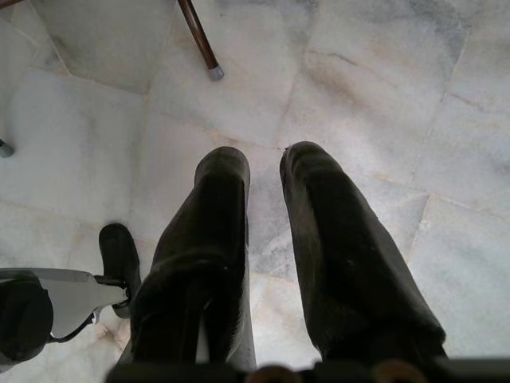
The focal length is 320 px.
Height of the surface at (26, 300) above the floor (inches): 13.6
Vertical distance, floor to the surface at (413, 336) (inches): 22.8
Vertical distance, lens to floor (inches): 25.8
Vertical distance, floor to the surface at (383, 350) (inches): 22.9
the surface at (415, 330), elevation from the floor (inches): 22.8
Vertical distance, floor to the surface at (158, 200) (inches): 0.0
